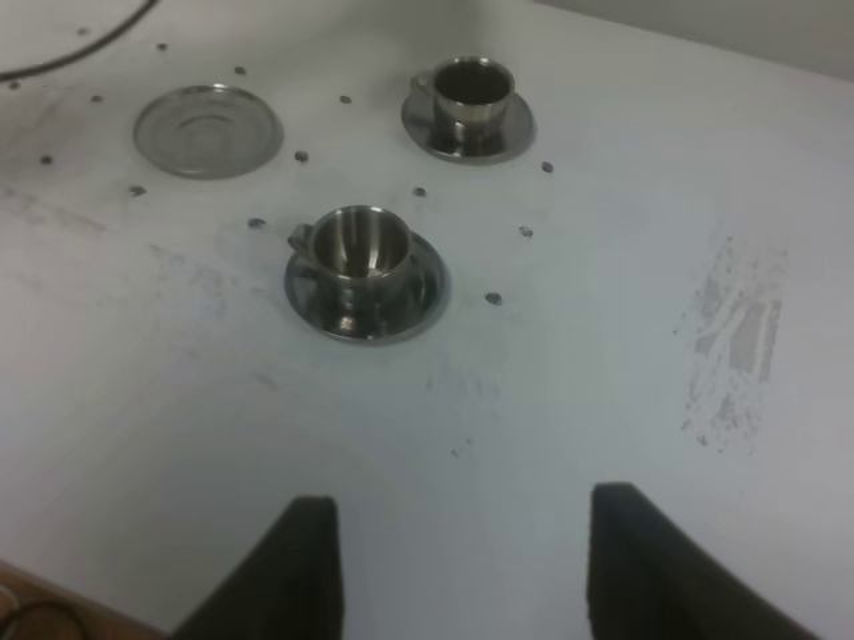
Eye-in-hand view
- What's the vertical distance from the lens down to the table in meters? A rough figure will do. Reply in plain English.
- It's 0.36 m up.
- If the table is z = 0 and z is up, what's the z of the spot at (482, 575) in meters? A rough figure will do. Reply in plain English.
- It's 0.00 m up.
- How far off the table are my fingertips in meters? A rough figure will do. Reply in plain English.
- I'd estimate 0.24 m.
